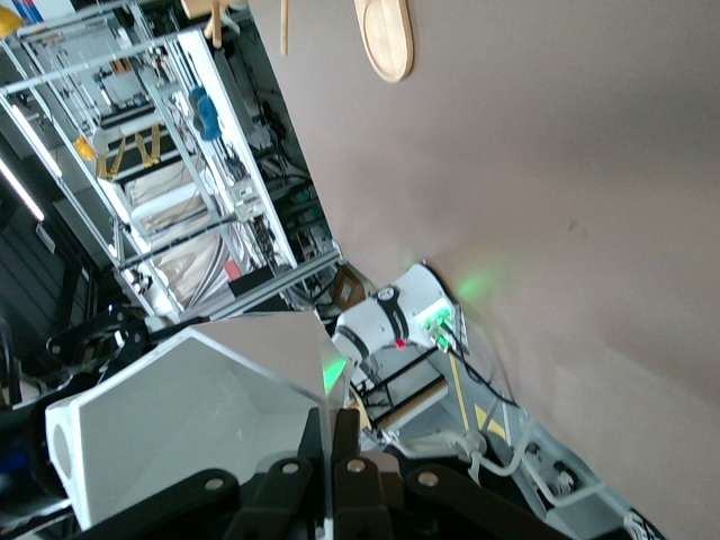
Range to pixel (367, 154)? about 1.051 metres
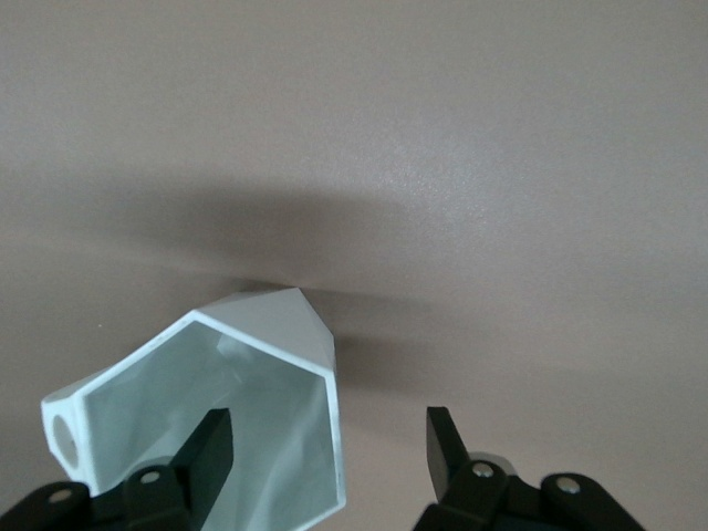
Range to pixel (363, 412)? about 0.231 metres
